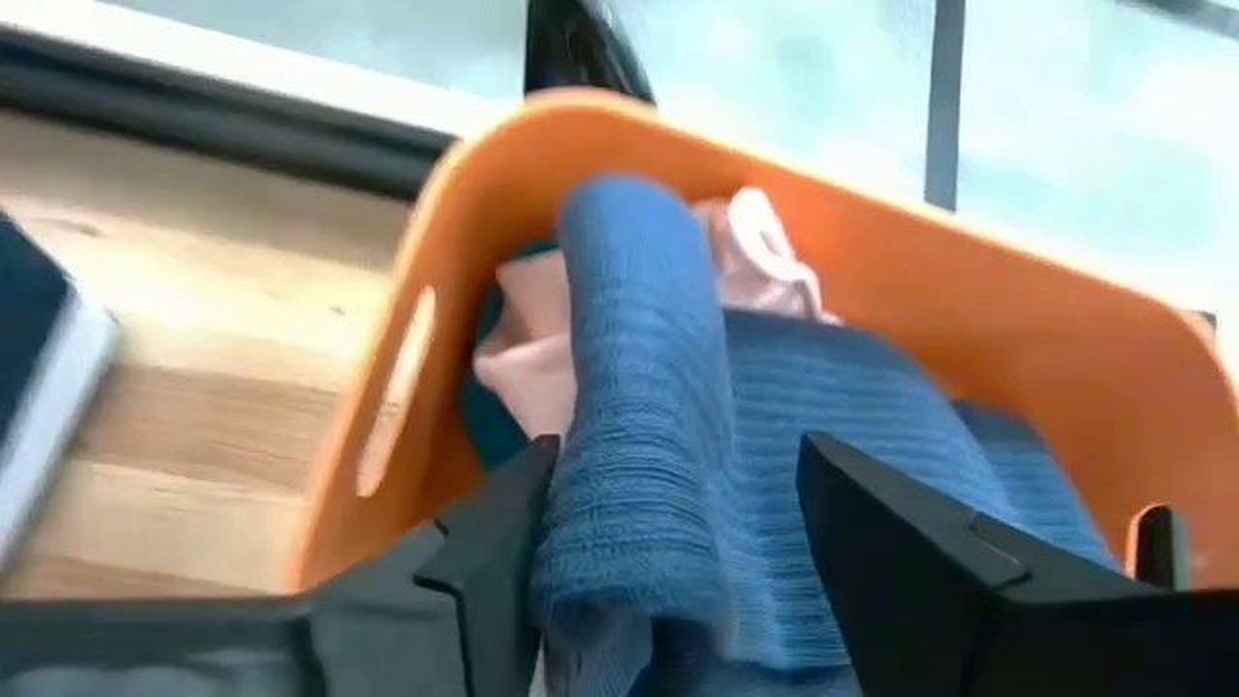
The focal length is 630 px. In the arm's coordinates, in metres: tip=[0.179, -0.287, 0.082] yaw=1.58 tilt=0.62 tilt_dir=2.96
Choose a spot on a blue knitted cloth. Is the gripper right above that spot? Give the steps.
Blue knitted cloth: at (649, 332)
Spot straight below the gripper: (692, 454)
Offset right in the image ≈ -0.009 m
Offset up in the image ≈ 0.020 m
Image right, in the arm's axes = (cos(yaw), sin(yaw)) = (cos(1.58), sin(1.58)) = (-0.009, 1.000)
Image up, in the arm's axes = (-sin(yaw), cos(yaw)) = (-1.000, -0.009)
Move = offset right × image right + offset up × image up = -0.009 × (-0.009, 1.000) + 0.020 × (-1.000, -0.009) = (-0.020, -0.009) m
Target = tip + move = (0.179, -0.287) + (-0.020, -0.009) = (0.159, -0.296) m
Distance to move = √((-0.020)² + (-0.009)²) = 0.022 m
Lined up (within 0.02 m)? 0.022 ≥ 0.02, so no
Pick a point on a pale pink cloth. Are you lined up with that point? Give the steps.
Pale pink cloth: at (763, 244)
Spot straight below the gripper: (692, 454)
Offset right in the image ≈ 0.023 m
Offset up in the image ≈ 0.051 m
Image right, in the arm's axes = (cos(yaw), sin(yaw)) = (cos(1.58), sin(1.58)) = (-0.009, 1.000)
Image up, in the arm's axes = (-sin(yaw), cos(yaw)) = (-1.000, -0.009)
Move = offset right × image right + offset up × image up = 0.023 × (-0.009, 1.000) + 0.051 × (-1.000, -0.009) = (-0.051, 0.023) m
Target = tip + move = (0.179, -0.287) + (-0.051, 0.023) = (0.128, -0.264) m
Distance to move = √((-0.051)² + 0.023²) = 0.056 m
Lined up (within 0.02 m)? 0.056 ≥ 0.02, so no
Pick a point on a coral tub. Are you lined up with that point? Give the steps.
Coral tub: at (397, 368)
Spot straight below the gripper: (692, 454)
Offset right in the image ≈ -0.057 m
Offset up in the image ≈ 0.020 m
Image right, in the arm's axes = (cos(yaw), sin(yaw)) = (cos(1.58), sin(1.58)) = (-0.009, 1.000)
Image up, in the arm's axes = (-sin(yaw), cos(yaw)) = (-1.000, -0.009)
Move = offset right × image right + offset up × image up = -0.057 × (-0.009, 1.000) + 0.020 × (-1.000, -0.009) = (-0.019, -0.057) m
Target = tip + move = (0.179, -0.287) + (-0.019, -0.057) = (0.160, -0.344) m
Distance to move = √((-0.019)² + (-0.057)²) = 0.060 m
Lined up (within 0.02 m)? 0.060 ≥ 0.02, so no
